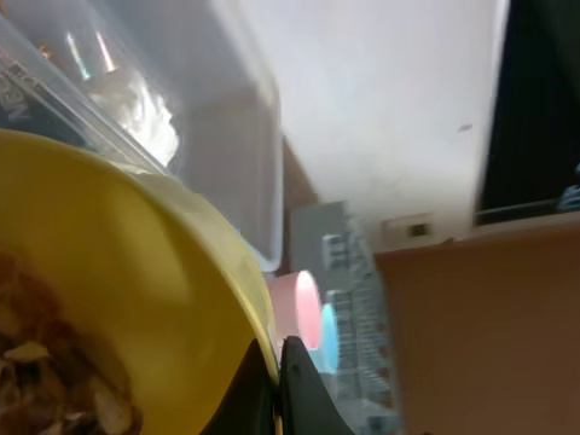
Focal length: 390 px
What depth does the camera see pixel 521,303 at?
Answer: roughly 107.0 cm
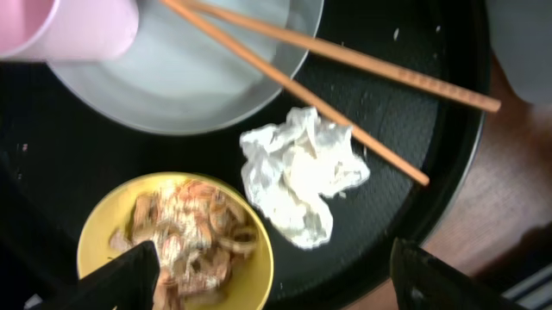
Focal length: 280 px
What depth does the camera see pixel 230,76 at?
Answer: roughly 19.8 cm
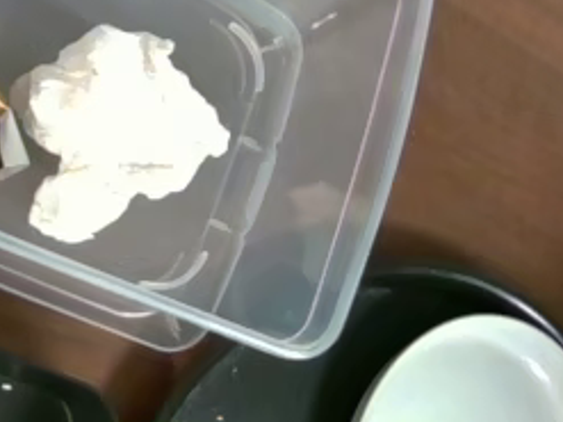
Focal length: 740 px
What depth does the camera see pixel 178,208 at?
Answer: roughly 36.7 cm
